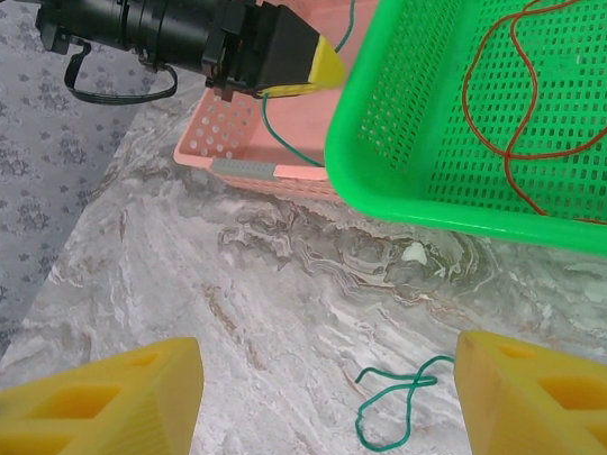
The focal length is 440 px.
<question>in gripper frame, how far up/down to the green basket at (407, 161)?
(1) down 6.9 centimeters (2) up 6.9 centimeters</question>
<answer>1</answer>
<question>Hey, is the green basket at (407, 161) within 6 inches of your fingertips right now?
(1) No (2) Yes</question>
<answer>1</answer>
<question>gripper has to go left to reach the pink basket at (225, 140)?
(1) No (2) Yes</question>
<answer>2</answer>
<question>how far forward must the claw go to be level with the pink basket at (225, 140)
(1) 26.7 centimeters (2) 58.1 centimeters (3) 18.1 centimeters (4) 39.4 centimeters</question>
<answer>4</answer>
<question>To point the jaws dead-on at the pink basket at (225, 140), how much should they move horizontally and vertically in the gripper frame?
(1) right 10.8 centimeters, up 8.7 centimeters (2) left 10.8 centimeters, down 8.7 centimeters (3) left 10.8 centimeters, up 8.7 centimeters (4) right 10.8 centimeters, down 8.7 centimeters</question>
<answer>2</answer>
